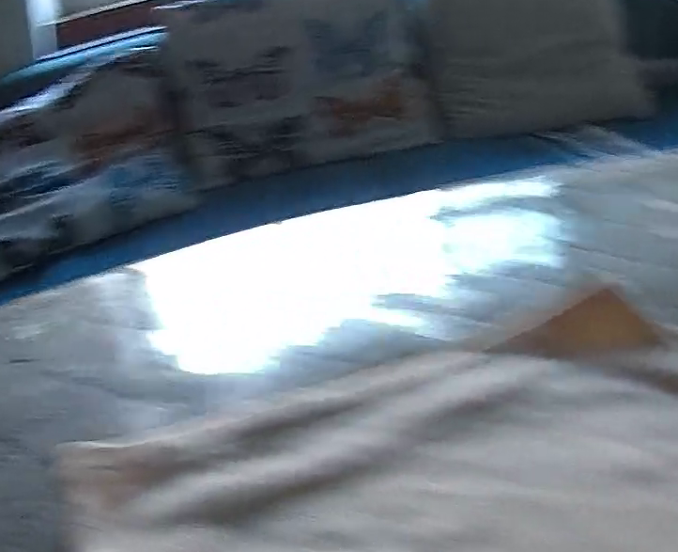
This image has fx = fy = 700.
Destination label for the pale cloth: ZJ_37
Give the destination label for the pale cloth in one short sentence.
The pale cloth's destination label is ZJ_37.
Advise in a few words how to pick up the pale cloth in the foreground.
Pinch an edge and lift gently.
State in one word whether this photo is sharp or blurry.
Blurry
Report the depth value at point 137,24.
1906 mm
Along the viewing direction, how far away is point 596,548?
220 mm
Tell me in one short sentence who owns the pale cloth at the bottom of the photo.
I can't tell from the photo who owns the cloth.
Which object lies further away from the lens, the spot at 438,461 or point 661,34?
point 661,34
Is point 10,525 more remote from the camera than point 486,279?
no
